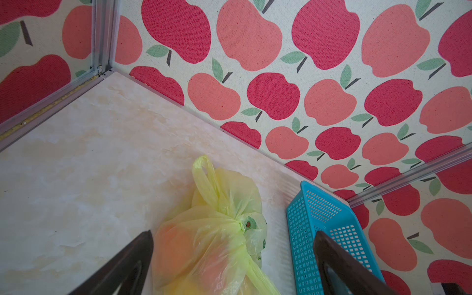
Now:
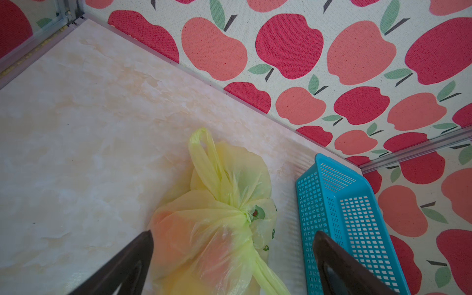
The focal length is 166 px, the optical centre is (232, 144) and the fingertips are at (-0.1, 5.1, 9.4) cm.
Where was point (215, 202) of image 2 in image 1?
[214, 213]
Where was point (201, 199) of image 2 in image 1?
[202, 212]
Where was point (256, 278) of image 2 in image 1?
[250, 277]
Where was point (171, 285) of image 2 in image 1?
[174, 288]
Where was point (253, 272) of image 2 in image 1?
[247, 271]
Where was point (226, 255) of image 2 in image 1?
[224, 253]
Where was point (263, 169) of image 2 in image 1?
[255, 189]
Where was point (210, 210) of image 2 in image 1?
[210, 218]
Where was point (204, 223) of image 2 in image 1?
[206, 229]
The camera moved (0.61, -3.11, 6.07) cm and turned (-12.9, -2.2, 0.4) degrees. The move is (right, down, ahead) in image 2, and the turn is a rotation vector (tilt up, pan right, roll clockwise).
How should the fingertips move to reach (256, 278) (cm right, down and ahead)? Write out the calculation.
In image 1: (250, 277)
Lens distortion: small
Corrected for the turn = (250, 277) rotated by (12.9, 2.2, -0.4) degrees = (254, 225)
Shift in y = 225 - 278 = -53 px
Pixels from centre = 225 - 144 = 81 px
Depth = (focal length * move down - pixels from centre * move ahead) / shift = (166 * (-3.11) - 81 * 6.07) / (-53) = (-516.26 - 491.67) / (-53) = -1007.93 / (-53) = 19.0 cm
Right of the camera ~ 2.8 cm
Down from the camera ~ 14.4 cm
Offset = (right, down, depth) - fingertips = (2.8, 14.4, 19.0) - (-0.1, 5.1, 9.4) = (2.9, 9.3, 9.6) cm
Would the fingertips close on that exact spot? no
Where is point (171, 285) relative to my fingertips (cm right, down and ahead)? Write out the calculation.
In image 1: (174, 288)
Lens distortion: small
Corrected for the turn = (174, 288) rotated by (12.9, 2.2, -0.4) degrees = (190, 232)
Shift in y = 232 - 285 = -53 px
Pixels from centre = 232 - 144 = 88 px
Depth = (focal length * move down - pixels from centre * move ahead) / shift = (166 * (-3.11) - 88 * 6.07) / (-53) = (-516.26 - 534.16) / (-53) = -1050.42 / (-53) = 19.8 cm
Right of the camera ~ -7.3 cm
Down from the camera ~ 15.8 cm
Offset = (right, down, depth) - fingertips = (-7.3, 15.8, 19.8) - (-0.1, 5.1, 9.4) = (-7.2, 10.7, 10.4) cm
Would the fingertips close on that exact spot? no
